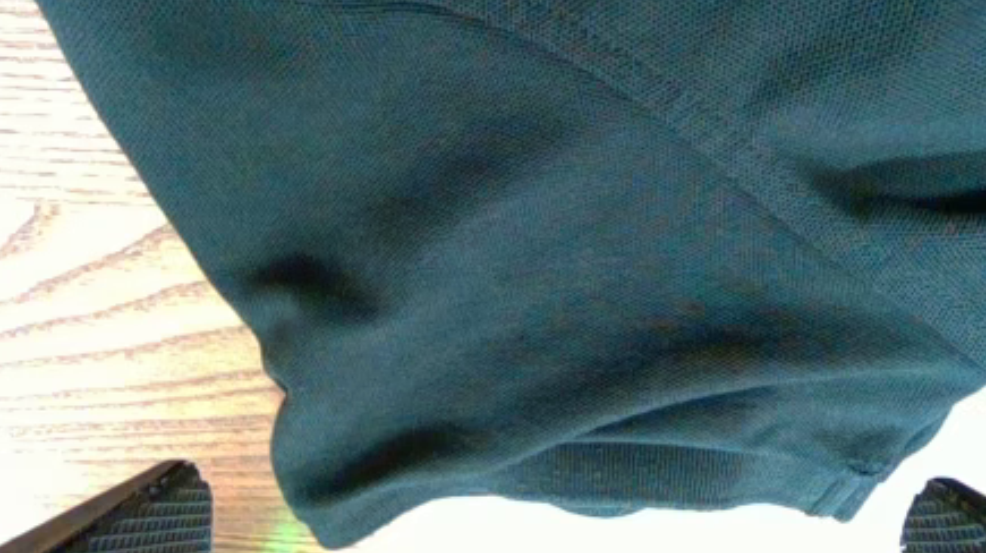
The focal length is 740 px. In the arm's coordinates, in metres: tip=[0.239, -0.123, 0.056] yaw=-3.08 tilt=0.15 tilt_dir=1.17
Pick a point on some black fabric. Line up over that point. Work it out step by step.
Black fabric: at (663, 141)
Spot straight below the gripper: (583, 229)
Offset right in the image ≈ 0.014 m
Offset up in the image ≈ 0.020 m
Image right, in the arm's axes = (cos(yaw), sin(yaw)) = (cos(-3.08), sin(-3.08)) = (-0.998, -0.062)
Image up, in the arm's axes = (-sin(yaw), cos(yaw)) = (0.062, -0.998)
Move = offset right * image right + offset up * image up = 0.014 * (-0.998, -0.062) + 0.020 * (0.062, -0.998) = (-0.013, -0.021) m
Goal = tip + move = (0.239, -0.123) + (-0.013, -0.021) = (0.226, -0.144) m
Length of the move = sqrt((-0.013)^2 + (-0.021)^2) = 0.025 m
Lined up before moving (within 0.02 m)? 0.025 >= 0.02, so no
